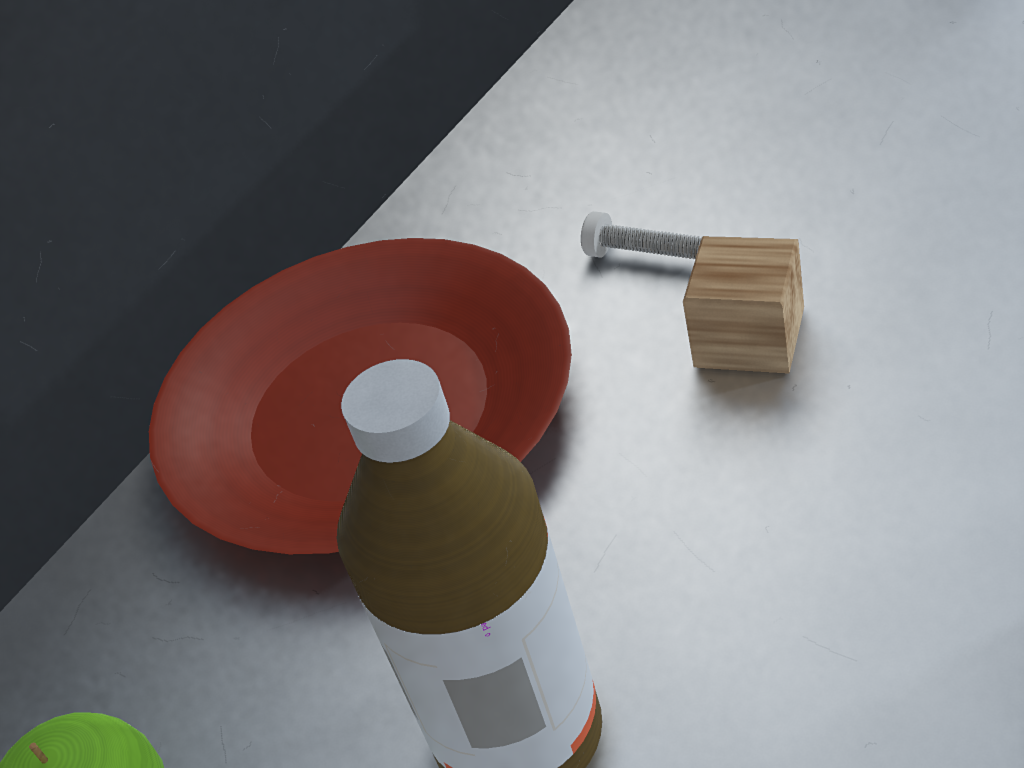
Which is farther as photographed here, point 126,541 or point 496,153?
point 496,153

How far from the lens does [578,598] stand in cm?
59.4

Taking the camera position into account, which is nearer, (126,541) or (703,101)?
(126,541)

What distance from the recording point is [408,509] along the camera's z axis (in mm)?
436

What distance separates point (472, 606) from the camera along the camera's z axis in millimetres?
450

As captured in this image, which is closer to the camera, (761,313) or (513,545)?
(513,545)

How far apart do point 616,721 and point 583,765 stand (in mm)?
23

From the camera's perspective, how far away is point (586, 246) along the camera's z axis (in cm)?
73.0

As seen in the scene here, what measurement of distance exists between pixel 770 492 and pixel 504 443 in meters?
0.118

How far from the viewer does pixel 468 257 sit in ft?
2.398

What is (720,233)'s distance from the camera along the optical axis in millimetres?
735

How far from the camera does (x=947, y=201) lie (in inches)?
28.23

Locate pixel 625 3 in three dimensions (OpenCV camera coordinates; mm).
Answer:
(71, -239, 908)

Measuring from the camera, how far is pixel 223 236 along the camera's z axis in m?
0.974

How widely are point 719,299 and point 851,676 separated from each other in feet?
0.583

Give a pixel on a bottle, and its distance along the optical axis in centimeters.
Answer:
(462, 582), 44.3 centimeters

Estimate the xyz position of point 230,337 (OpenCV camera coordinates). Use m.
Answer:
(-0.142, -0.023, 0.731)

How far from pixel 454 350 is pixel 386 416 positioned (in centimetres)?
28.8

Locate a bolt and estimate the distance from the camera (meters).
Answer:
(633, 239), 0.723 meters
